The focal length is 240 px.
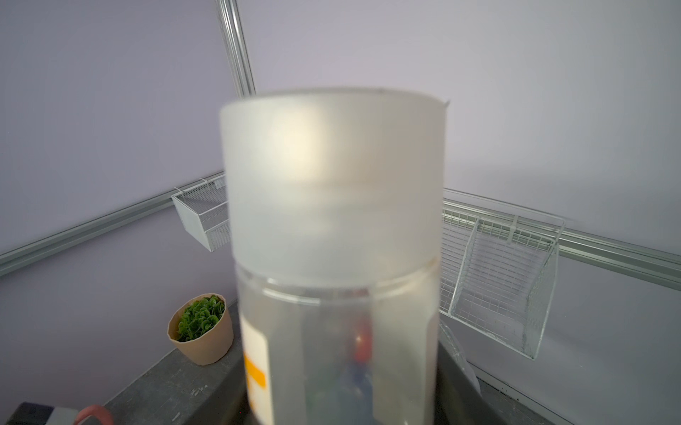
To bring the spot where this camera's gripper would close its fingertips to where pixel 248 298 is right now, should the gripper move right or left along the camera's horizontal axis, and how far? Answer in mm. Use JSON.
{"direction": "left", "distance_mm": 24}

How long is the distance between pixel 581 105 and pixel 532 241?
0.634 feet

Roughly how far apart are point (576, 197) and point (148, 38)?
33.31 inches

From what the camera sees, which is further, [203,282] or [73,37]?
[203,282]

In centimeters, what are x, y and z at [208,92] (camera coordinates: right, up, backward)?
(-36.1, 27.8, -63.2)

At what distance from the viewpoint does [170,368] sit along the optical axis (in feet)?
2.07

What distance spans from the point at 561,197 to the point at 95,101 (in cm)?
84.9

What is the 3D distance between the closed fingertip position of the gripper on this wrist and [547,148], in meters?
0.40

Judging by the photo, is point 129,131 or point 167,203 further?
point 167,203

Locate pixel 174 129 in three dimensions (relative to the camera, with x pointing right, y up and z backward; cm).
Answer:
(-42.3, 17.4, -59.3)

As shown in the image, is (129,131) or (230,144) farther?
(129,131)

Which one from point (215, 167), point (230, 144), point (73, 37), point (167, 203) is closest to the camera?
point (230, 144)

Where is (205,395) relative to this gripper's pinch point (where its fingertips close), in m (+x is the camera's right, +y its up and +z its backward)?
(-0.333, -0.380, -0.479)

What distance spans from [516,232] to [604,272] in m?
0.13

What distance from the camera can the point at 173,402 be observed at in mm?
567

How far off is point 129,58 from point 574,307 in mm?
969

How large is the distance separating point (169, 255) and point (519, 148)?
0.83 meters

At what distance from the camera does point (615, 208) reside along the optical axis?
0.32 meters

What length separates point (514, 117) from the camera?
13.61 inches

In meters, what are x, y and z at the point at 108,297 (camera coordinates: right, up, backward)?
(-0.565, -0.209, -0.571)

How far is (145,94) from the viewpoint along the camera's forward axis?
535 millimetres

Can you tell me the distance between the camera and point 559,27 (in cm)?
28.4

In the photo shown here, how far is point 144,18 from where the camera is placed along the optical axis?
1.663ft

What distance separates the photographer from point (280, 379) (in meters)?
0.06

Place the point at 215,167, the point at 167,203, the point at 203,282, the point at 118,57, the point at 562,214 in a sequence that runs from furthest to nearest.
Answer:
the point at 203,282 > the point at 215,167 > the point at 167,203 > the point at 118,57 > the point at 562,214

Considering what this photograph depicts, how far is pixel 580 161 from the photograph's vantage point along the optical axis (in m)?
0.32

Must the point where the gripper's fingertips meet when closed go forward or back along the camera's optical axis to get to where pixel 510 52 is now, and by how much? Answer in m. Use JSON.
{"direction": "forward", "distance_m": 0.226}
